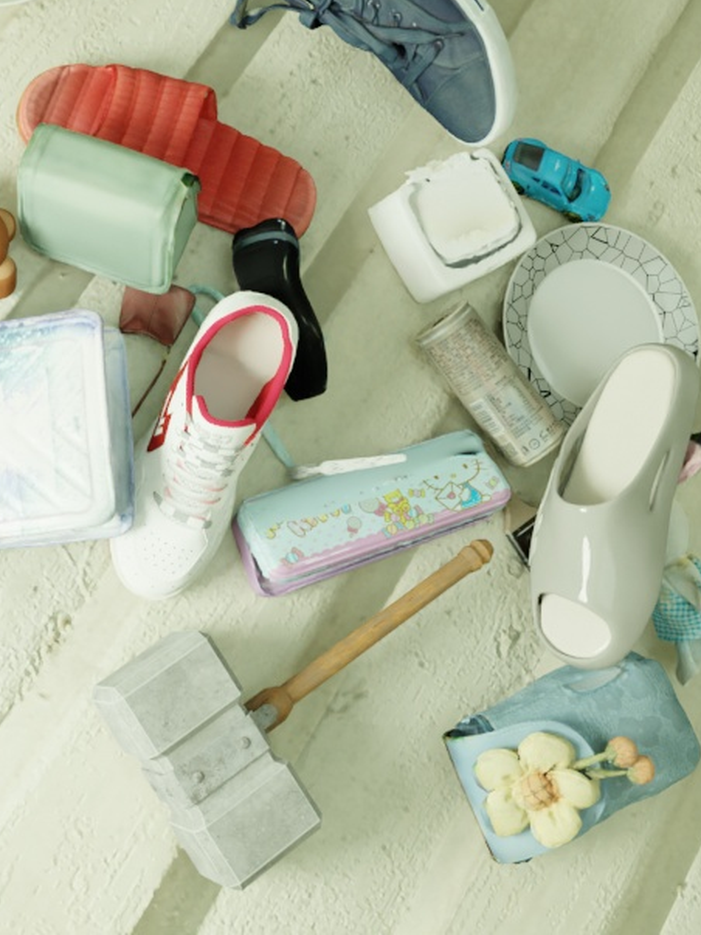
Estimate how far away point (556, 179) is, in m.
1.193
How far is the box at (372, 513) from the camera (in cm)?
109.2
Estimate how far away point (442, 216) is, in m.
1.095
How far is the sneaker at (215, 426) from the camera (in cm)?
100.8
